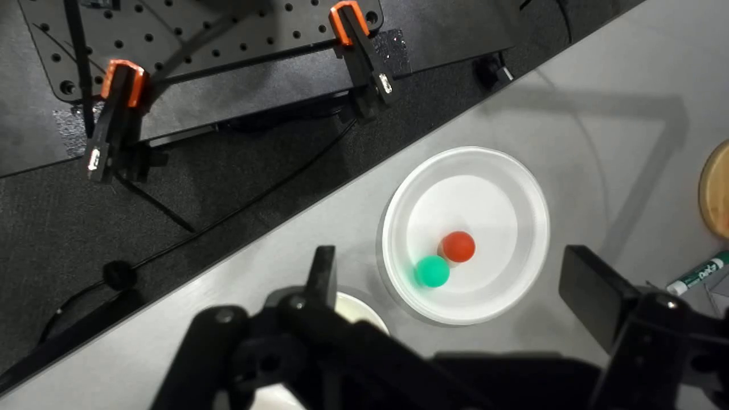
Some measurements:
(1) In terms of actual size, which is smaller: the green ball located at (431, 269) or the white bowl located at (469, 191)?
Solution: The green ball.
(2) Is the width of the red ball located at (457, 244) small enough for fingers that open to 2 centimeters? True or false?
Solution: False.
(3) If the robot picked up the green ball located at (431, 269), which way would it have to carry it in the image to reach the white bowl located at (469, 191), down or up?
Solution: Up.
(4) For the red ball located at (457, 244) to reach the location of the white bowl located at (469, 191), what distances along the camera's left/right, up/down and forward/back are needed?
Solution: Right 2.3 centimeters, up 6.4 centimeters, forward 3.0 centimeters.
